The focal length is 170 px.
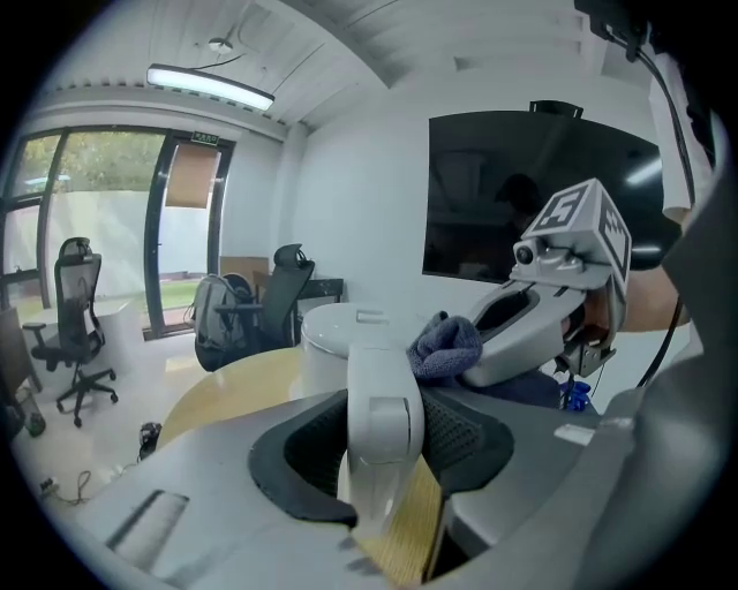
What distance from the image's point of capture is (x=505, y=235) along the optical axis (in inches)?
18.63

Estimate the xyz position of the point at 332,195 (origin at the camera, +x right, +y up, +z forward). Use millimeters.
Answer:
(-384, 963, 1504)

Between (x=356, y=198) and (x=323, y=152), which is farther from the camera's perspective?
(x=323, y=152)

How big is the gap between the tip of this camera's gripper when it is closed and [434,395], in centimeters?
3.8

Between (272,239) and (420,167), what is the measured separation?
181.8 centimetres

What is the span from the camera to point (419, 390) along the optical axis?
0.091 meters

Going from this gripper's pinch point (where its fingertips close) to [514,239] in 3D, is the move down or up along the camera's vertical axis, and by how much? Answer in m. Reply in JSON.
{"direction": "up", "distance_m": 0.238}

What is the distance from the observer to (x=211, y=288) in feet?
2.249

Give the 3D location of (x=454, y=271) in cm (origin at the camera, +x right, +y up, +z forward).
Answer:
(29.2, 8.9, 58.7)

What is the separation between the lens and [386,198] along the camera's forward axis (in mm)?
1180

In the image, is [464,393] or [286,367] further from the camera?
[286,367]

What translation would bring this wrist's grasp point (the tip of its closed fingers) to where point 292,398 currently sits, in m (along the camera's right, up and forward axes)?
(-0.174, -0.157, 0.200)

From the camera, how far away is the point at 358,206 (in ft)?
4.405

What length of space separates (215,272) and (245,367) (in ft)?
7.111

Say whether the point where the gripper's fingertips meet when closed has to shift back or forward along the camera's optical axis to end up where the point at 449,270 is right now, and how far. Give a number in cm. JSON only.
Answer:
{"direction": "forward", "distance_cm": 48.8}

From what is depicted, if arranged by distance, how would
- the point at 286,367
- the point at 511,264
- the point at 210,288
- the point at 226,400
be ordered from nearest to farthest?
the point at 226,400 < the point at 286,367 < the point at 511,264 < the point at 210,288

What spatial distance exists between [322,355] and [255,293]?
2.011m

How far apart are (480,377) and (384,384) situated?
0.059 meters

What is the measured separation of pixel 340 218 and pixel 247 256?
1.338 m

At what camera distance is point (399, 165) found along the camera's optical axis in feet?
3.563

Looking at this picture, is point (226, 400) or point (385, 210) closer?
point (226, 400)

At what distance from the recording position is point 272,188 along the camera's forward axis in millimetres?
1889

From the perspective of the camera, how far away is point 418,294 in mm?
1126

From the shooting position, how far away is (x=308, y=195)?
173.6cm

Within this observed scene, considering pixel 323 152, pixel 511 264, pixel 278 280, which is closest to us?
pixel 511 264

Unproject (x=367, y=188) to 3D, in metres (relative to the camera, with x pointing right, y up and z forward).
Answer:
(-0.046, 0.868, 1.271)

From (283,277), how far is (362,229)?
70.3 cm
